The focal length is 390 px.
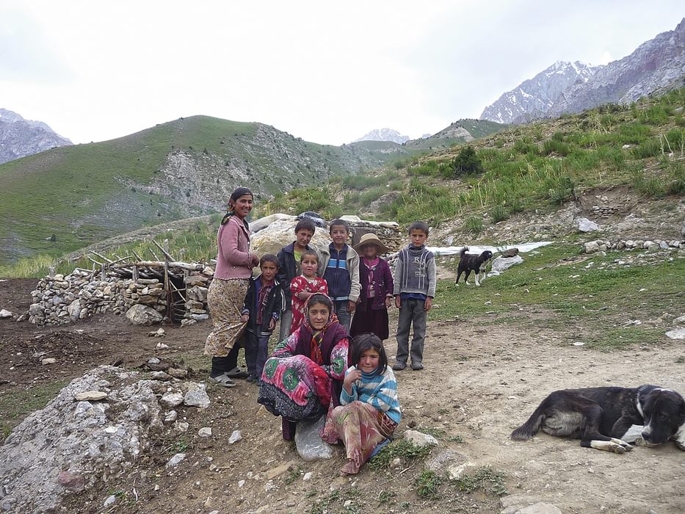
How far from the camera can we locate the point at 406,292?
4.27m

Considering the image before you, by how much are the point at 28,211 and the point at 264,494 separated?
46.0m

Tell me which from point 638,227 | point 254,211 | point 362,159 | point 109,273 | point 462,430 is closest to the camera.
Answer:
point 462,430

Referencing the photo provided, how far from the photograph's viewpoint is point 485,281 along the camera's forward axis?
8.54 metres

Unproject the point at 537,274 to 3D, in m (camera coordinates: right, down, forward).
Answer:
(3.83, 0.35, 7.68)

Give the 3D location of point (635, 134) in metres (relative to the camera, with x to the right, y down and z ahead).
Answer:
(9.75, -4.07, 13.01)

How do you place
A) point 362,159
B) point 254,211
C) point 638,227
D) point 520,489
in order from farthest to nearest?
point 362,159, point 254,211, point 638,227, point 520,489

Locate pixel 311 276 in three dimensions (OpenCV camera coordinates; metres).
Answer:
(-0.30, 0.19, 3.81)

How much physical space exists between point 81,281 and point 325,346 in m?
10.2

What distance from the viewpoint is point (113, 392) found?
370 cm

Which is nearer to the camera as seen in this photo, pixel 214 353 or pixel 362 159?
pixel 214 353

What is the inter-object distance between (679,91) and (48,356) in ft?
75.0

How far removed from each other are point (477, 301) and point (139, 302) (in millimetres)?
7448

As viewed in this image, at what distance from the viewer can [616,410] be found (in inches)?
94.2

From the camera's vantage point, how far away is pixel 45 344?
22.9 ft

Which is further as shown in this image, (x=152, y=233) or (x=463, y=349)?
(x=152, y=233)

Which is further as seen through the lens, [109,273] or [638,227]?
[109,273]

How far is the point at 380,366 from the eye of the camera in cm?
260

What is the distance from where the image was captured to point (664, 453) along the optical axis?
6.86ft

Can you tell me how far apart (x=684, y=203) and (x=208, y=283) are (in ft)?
34.9

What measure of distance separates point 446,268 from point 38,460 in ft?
29.3

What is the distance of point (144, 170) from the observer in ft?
162

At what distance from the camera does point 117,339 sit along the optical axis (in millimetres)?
7660
